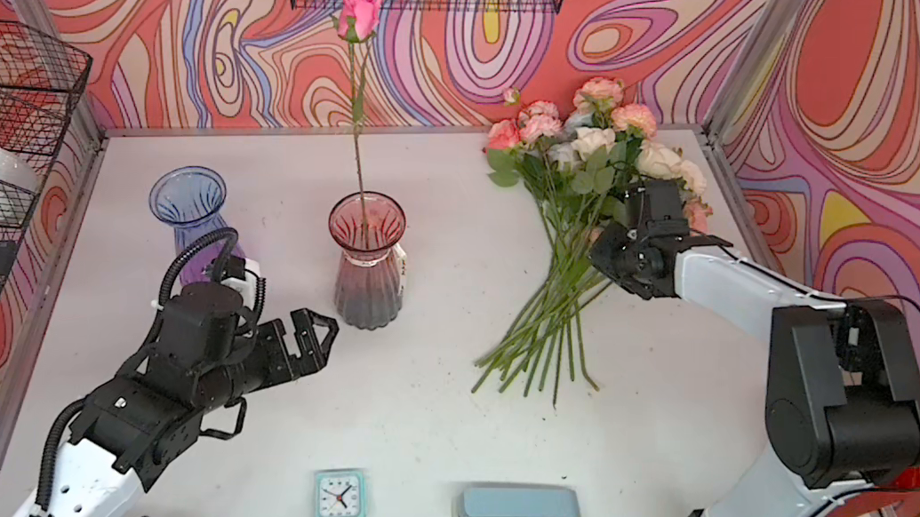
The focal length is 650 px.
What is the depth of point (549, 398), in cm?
90.7
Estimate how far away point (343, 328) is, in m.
0.959
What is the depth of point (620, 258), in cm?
85.8
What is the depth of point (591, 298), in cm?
99.6
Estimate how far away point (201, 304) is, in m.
0.570
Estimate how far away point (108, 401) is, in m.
0.532
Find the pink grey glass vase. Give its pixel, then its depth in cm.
(367, 226), 89.3 cm
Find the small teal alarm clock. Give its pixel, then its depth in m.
(335, 489), 0.805 m
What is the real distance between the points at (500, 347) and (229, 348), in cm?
46.8
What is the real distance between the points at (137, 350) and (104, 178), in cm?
67.7
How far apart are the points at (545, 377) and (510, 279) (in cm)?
16.6
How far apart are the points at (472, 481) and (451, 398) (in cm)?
11.4
